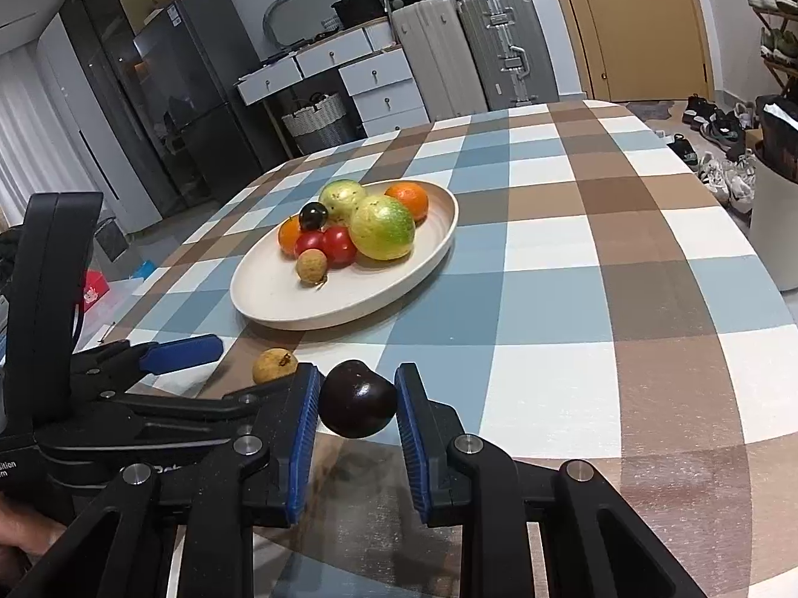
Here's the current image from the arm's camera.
### Of the plate at (268, 293) and the tan round fruit at (271, 364), which lies nearer to the camera? Reply in plain English.
The tan round fruit.

### If I'm looking through this camera, how far away is the dark round fruit at (359, 402)? Round it. Reply in plain English.
Its depth is about 0.12 m.

